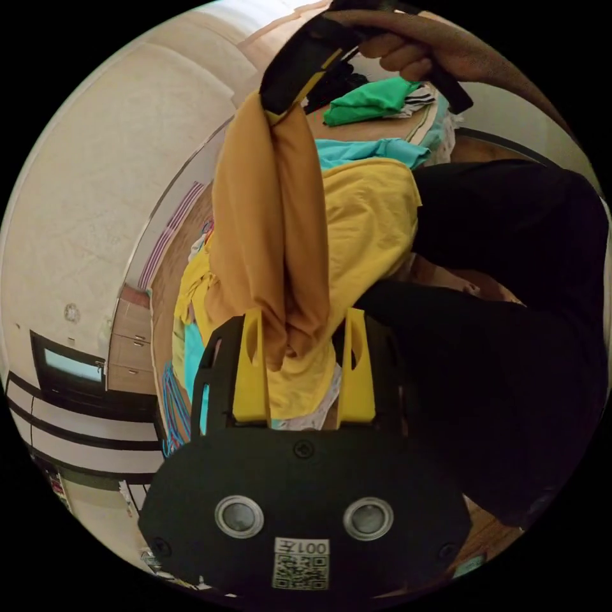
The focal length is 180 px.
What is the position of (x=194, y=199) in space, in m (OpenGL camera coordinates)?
(-1.153, 1.100, -1.357)

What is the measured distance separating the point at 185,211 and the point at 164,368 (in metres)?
1.561

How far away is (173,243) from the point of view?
4.263ft

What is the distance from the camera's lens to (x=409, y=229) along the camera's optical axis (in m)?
0.209

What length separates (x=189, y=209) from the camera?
1.362m

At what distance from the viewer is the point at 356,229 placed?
0.204 m

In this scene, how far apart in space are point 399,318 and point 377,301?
0.032m

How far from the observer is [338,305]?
193 millimetres

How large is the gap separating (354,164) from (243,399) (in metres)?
0.313

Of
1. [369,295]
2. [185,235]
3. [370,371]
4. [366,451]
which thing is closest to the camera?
[366,451]

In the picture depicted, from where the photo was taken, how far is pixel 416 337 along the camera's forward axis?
0.140m

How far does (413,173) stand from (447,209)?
0.307 ft

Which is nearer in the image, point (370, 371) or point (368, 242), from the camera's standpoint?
point (370, 371)

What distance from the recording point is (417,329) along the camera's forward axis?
0.465ft

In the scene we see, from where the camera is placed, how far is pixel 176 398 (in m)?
0.437

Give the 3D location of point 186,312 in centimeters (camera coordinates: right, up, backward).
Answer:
(-34.1, -0.4, -42.5)

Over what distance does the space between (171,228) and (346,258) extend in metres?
1.960

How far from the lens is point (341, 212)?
0.693 ft

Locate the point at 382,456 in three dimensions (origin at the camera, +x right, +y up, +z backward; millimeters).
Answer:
(23, -46, -43)

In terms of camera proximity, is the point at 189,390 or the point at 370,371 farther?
the point at 189,390

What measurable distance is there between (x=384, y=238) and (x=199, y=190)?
1995 millimetres

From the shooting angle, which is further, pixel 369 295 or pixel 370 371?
pixel 369 295

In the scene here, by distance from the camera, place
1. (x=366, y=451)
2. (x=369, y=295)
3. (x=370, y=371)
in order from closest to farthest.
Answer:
(x=366, y=451), (x=370, y=371), (x=369, y=295)
